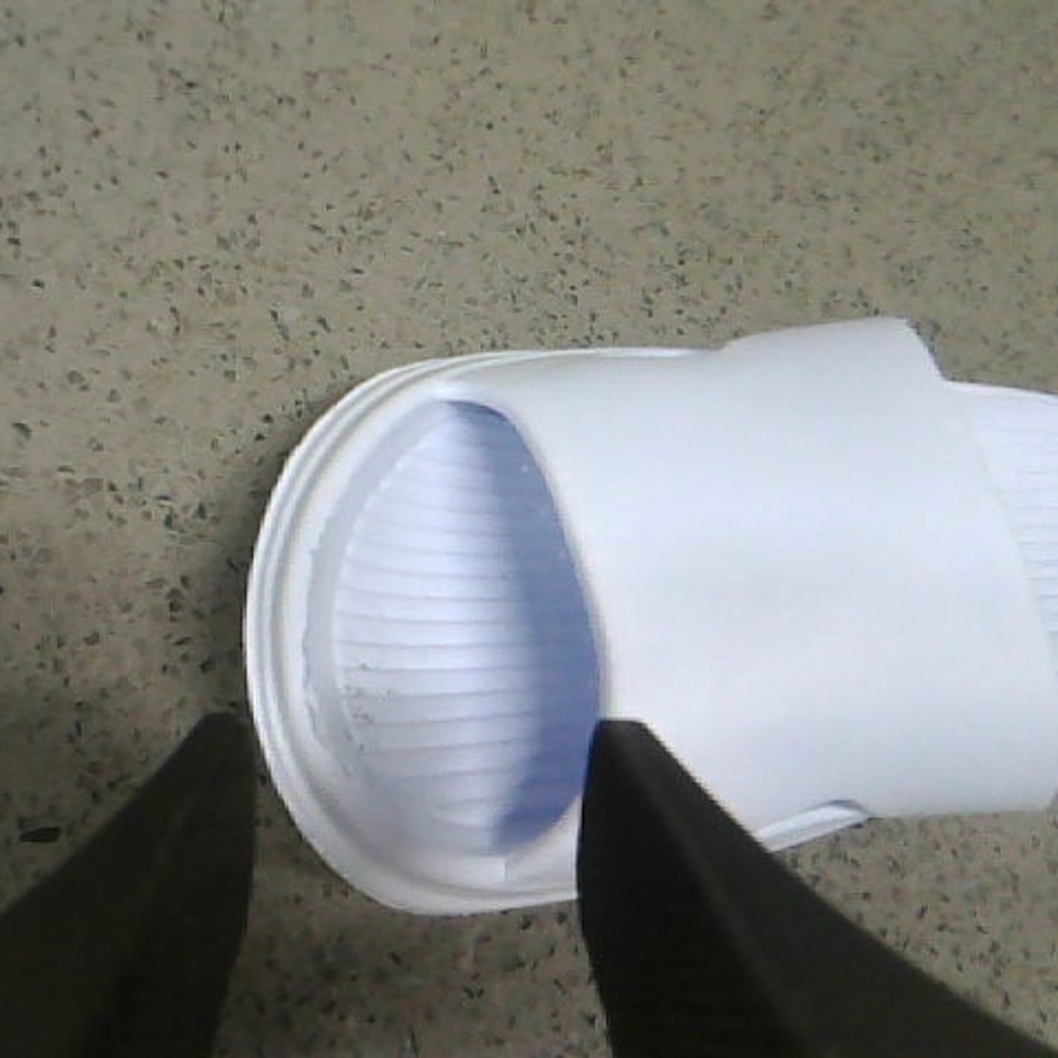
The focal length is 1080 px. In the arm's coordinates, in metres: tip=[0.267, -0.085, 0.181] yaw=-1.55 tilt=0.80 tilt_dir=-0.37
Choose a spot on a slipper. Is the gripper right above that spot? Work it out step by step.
Slipper: at (821, 560)
Where the gripper would land: (299, 820)
Error right in the picture ≈ 0.078 m
Error up in the picture ≈ 0.042 m
Picture right, in the arm's axes = (cos(yaw), sin(yaw)) = (cos(-1.55), sin(-1.55)) = (0.021, -1.000)
Picture up, in the arm's axes = (-sin(yaw), cos(yaw)) = (1.000, 0.021)
Move = error right · picture right + error up · picture up = 0.078 · (0.021, -1.000) + 0.042 · (1.000, 0.021) = (0.044, -0.077) m
Goal = tip + move = (0.267, -0.085) + (0.044, -0.077) = (0.311, -0.162) m
Length of the move = √(0.044² + (-0.077)²) = 0.089 m
Lined up (within 0.02 m)? 0.089 ≥ 0.02, so no
